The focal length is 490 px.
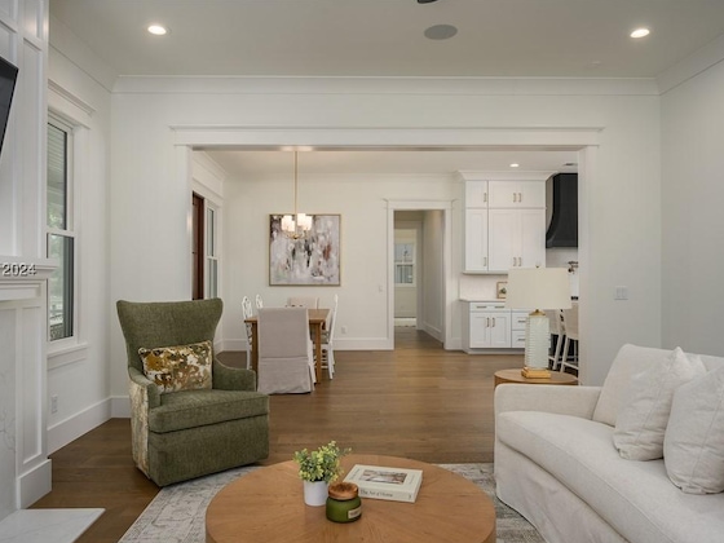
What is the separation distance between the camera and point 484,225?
761 centimetres

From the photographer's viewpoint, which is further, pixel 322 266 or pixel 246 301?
pixel 322 266

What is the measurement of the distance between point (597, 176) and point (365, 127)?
2068 mm

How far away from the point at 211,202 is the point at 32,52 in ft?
14.8

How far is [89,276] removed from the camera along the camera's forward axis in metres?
3.85

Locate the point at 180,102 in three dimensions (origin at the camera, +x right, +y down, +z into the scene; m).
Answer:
(-1.56, -1.45, 4.19)

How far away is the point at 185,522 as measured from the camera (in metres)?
2.35

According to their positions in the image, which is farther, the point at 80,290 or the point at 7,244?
the point at 80,290

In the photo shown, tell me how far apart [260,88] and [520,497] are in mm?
3609

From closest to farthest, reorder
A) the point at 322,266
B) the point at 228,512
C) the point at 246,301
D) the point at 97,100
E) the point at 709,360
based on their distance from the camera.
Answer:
1. the point at 228,512
2. the point at 709,360
3. the point at 97,100
4. the point at 246,301
5. the point at 322,266

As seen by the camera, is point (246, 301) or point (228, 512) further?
point (246, 301)

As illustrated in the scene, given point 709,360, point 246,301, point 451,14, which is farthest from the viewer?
point 246,301

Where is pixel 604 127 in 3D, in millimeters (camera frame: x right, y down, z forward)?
(2103, -1253, 4337)

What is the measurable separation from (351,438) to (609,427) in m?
1.82

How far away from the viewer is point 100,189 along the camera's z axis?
3972 millimetres

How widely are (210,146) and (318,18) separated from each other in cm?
157

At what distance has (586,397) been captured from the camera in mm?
2643

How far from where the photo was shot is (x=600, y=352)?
4.29 metres

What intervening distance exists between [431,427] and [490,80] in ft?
9.69

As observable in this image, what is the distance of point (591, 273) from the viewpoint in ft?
14.1

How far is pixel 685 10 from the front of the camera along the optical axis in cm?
323

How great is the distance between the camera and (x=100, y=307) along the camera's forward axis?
157 inches

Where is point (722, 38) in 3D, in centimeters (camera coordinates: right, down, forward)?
(257, -167, 359)
